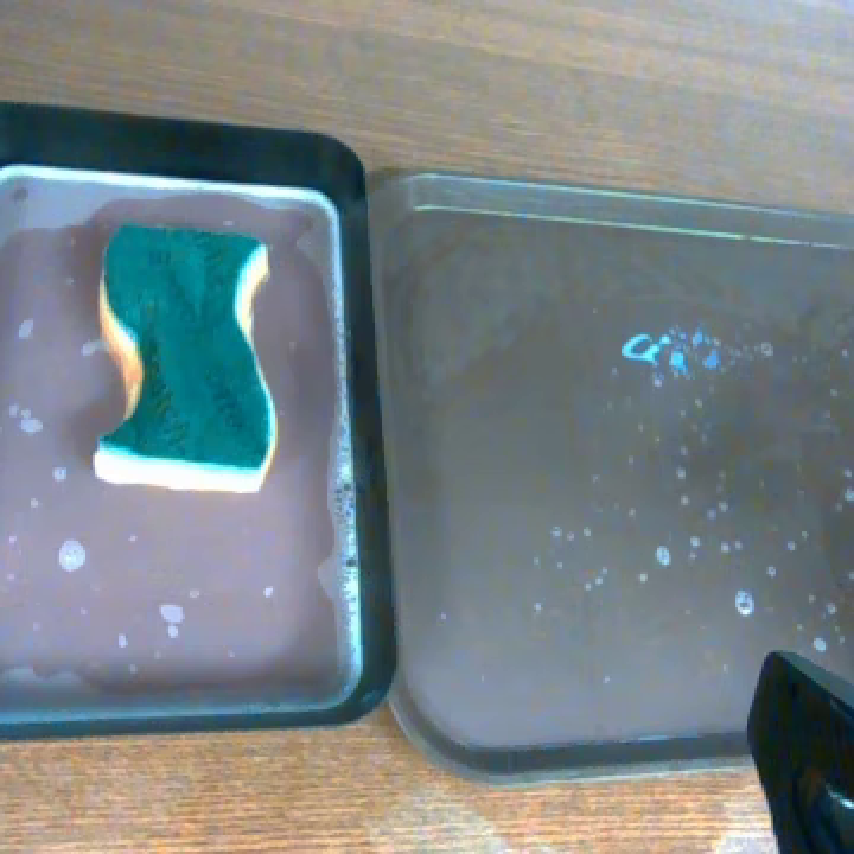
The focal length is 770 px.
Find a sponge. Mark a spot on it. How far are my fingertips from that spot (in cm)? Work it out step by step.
Where the fingertips would meet: pixel (369, 701), depth ≈ 9.5 cm
Sponge: pixel (181, 276), depth ≈ 33.5 cm
Forward = object depth - fingertip depth = 33.5 - 9.5 = 24.0 cm
Right of the fingertips ≈ -8.4 cm
Down from the fingertips ≈ -10.0 cm
Total distance = sqrt(forward^2 + right^2 + down^2) = sqrt(24.0^2 + (-8.4)^2 + (-10.0)^2) = 27.3 cm
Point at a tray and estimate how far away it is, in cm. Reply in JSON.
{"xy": [736, 461], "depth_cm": 39.7}
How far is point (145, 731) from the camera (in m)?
0.283
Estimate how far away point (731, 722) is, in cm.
34.1
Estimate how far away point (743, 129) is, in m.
0.507
